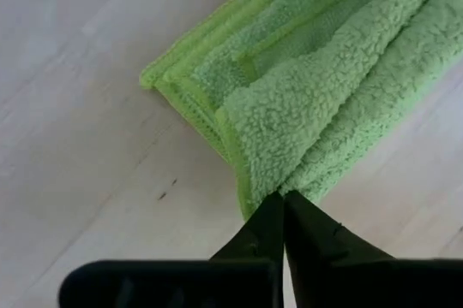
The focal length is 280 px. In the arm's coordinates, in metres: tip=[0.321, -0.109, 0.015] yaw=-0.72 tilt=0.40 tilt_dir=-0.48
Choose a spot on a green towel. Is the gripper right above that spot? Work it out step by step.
Green towel: at (295, 76)
Spot straight below the gripper: (261, 192)
Error right in the picture ≈ 0.007 m
Error up in the picture ≈ 0.050 m
Picture right, in the arm's axes = (cos(yaw), sin(yaw)) = (cos(-0.72), sin(-0.72)) = (0.752, -0.659)
Picture up, in the arm's axes = (-sin(yaw), cos(yaw)) = (0.659, 0.752)
Move = error right × picture right + error up × picture up = 0.007 × (0.752, -0.659) + 0.050 × (0.659, 0.752) = (0.038, 0.033) m
Goal = tip + move = (0.321, -0.109) + (0.038, 0.033) = (0.359, -0.076) m
Distance to move = √(0.038² + 0.033²) = 0.050 m
Lined up (within 0.02 m)? 0.050 ≥ 0.02, so no
